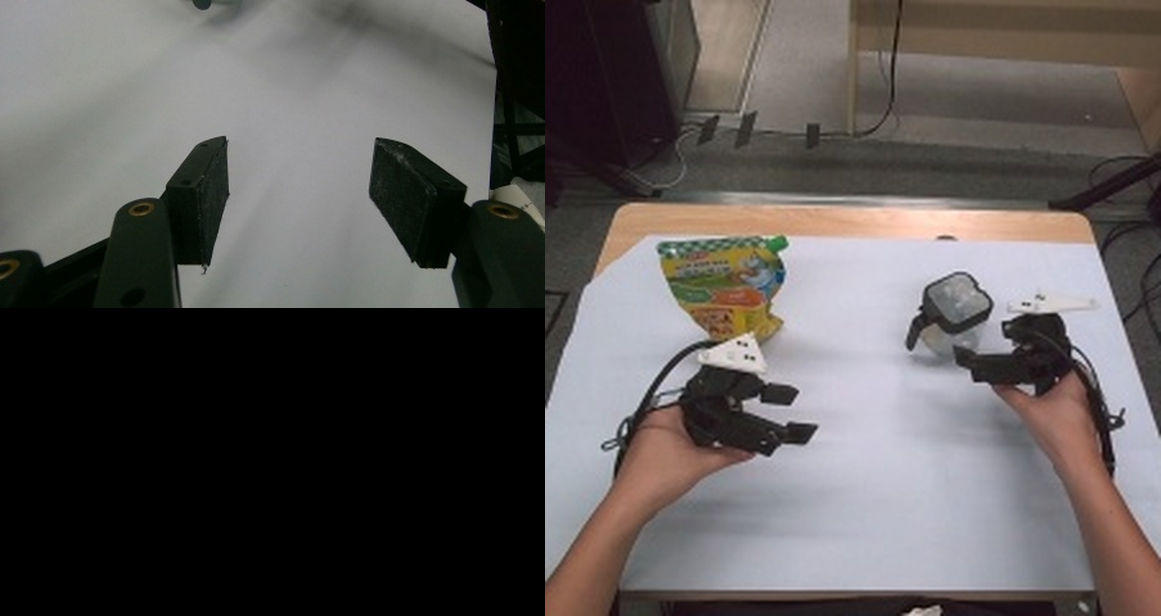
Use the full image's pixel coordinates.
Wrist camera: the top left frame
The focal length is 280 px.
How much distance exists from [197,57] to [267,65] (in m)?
0.060

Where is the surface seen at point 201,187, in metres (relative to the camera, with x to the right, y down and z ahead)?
(-0.019, 0.009, 0.075)

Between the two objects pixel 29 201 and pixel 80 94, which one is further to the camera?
pixel 80 94

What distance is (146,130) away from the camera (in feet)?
0.615

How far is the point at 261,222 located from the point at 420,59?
256 mm

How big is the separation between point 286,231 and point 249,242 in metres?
0.025

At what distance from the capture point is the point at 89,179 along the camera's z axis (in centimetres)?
16.4

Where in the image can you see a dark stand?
[515,57]

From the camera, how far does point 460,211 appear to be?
72 millimetres

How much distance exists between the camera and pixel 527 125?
1095 mm

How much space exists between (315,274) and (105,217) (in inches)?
4.99

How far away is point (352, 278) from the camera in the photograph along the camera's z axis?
0.174 m

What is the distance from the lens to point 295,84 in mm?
240

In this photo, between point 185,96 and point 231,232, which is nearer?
point 231,232

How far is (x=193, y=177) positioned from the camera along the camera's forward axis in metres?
0.077

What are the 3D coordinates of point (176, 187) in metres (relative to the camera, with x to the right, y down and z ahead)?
(-0.024, 0.009, 0.072)

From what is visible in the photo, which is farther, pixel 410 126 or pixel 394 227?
pixel 410 126

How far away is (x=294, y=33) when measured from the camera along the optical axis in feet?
0.895
